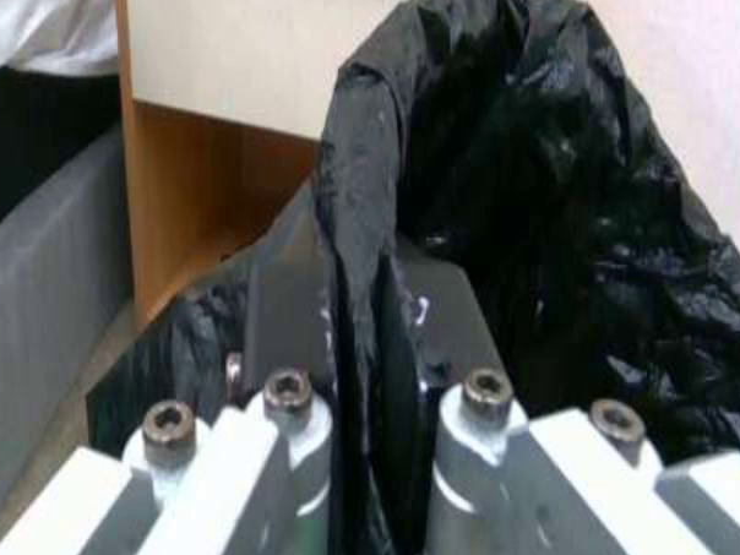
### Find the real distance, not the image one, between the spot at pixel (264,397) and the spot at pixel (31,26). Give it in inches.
16.6 inches or so.

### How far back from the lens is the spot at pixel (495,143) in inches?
7.3 inches from the camera.

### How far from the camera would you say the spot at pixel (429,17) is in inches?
6.6 inches.

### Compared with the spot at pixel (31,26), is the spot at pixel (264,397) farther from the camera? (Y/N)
N

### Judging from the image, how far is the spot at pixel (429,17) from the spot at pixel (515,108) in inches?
It's about 1.4 inches.

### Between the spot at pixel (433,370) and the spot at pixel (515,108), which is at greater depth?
The spot at pixel (515,108) is farther.

